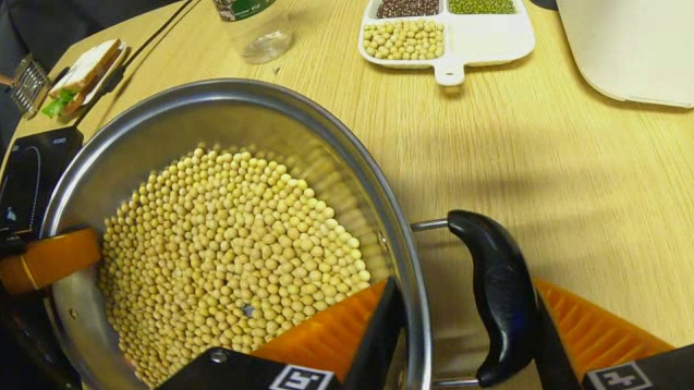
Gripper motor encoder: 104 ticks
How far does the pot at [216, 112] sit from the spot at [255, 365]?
My estimate is 0.168 meters.
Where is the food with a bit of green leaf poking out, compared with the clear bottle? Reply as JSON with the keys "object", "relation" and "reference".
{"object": "sandwich", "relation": "left of", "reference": "clear bottle"}
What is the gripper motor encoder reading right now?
The gripper motor encoder reads 104 ticks.
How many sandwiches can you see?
Just one
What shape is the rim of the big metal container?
Round
